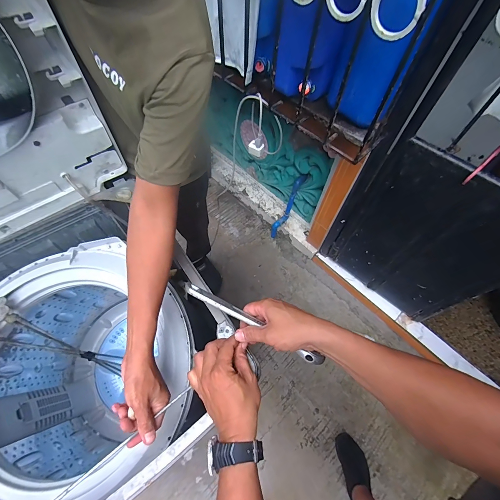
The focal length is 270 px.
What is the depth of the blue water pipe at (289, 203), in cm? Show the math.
Edge pixels: (305, 174), (271, 238)
Actual size across the view ≈ 37.5 cm
Size in the image = √((305 − 271)² + (238 − 174)²) = 72 px
Depth = focal length × actual size / size in the image = 270 × 37.5 / 72 = 140.6 cm
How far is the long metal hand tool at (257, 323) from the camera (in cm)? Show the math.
Edge pixels: (183, 284), (323, 363)
Actual size across the view ≈ 25.3 cm
Size in the image = √((323 − 183)² + (363 − 284)²) = 161 px
Depth = focal length × actual size / size in the image = 270 × 25.3 / 161 = 42.4 cm
